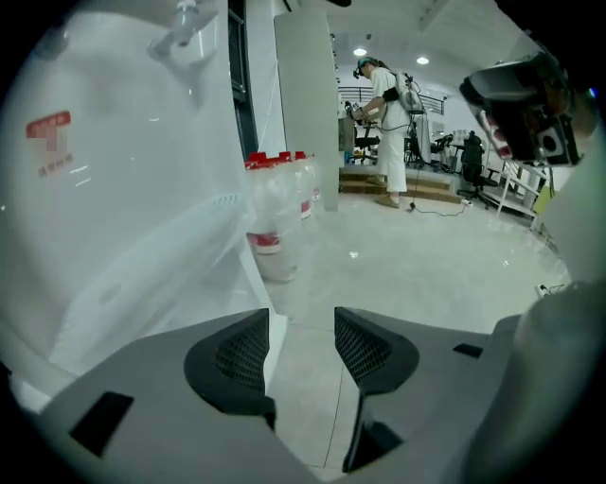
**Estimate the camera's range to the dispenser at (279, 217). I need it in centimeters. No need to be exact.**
Roughly 48 centimeters.

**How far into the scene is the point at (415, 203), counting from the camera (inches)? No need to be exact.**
I'd estimate 54 inches.

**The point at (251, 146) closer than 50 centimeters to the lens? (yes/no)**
No

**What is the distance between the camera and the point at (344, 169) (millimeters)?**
Its depth is about 2024 millimeters.

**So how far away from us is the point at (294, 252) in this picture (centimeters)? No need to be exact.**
58 centimeters, roughly.

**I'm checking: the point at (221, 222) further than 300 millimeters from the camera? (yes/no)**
No

